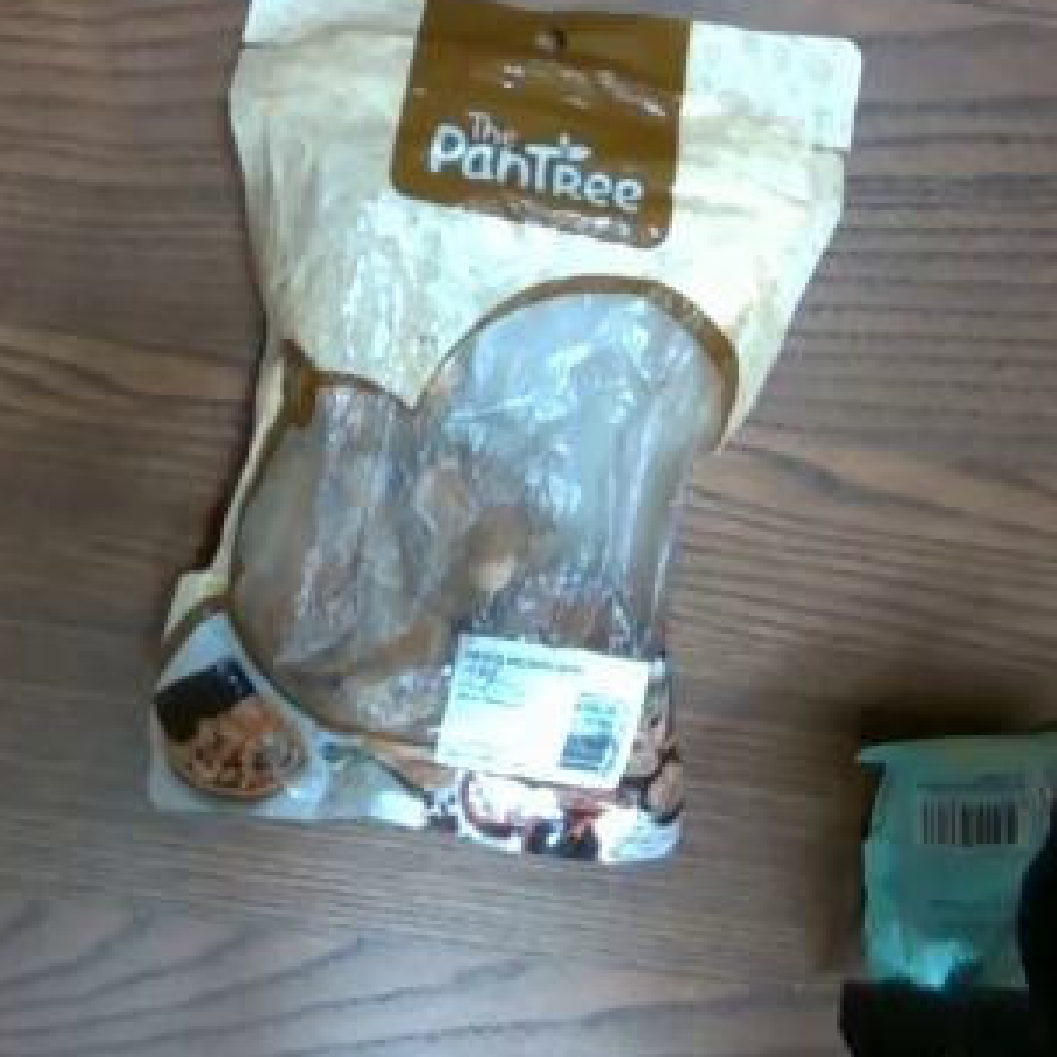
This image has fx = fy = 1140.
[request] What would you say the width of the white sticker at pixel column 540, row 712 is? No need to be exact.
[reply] 0.05 metres or so.
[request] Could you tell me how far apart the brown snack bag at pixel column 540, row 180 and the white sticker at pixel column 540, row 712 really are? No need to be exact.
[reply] Somewhere around 0.13 metres.
